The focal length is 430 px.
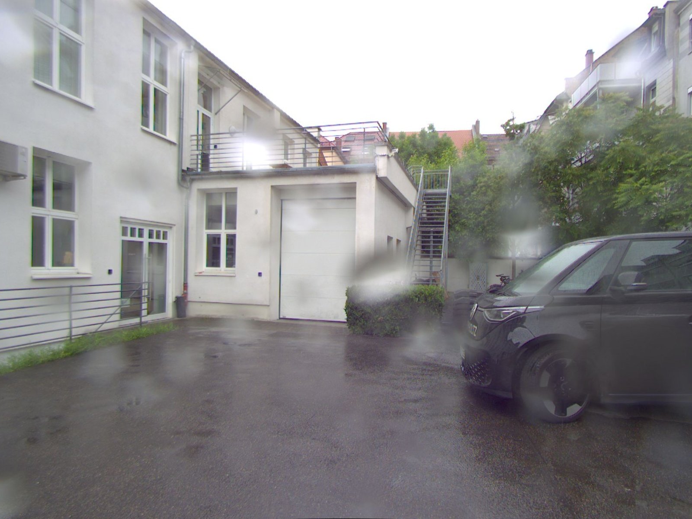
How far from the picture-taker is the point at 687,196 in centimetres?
1201

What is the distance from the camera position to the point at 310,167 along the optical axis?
37.2 ft

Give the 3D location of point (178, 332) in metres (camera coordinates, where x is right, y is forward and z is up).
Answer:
(-4.88, 12.37, -2.04)

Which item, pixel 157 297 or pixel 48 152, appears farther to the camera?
pixel 157 297

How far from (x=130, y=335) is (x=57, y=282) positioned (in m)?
2.32

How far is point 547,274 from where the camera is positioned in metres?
4.36

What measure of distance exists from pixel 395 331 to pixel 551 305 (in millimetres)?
4889

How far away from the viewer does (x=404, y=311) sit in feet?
28.8

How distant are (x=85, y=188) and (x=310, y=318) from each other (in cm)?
629

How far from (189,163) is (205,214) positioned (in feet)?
5.00

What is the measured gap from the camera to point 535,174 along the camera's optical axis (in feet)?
57.6

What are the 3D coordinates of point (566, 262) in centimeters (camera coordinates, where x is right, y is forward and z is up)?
(224, 432, -3)

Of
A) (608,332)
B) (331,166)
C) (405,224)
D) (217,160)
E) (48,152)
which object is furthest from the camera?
(405,224)

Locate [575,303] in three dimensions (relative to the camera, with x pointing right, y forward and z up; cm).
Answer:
(230, 428, -43)

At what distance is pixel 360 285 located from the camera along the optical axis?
29.7 feet

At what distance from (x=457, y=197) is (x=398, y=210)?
23.6 feet

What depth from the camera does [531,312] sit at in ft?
14.3

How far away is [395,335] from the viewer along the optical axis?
28.5 ft

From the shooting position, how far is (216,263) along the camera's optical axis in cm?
1225

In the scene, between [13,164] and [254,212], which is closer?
[13,164]

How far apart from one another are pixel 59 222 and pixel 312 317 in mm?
6780

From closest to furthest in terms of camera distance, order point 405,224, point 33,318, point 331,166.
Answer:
point 33,318, point 331,166, point 405,224

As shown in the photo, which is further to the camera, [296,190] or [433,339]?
[296,190]
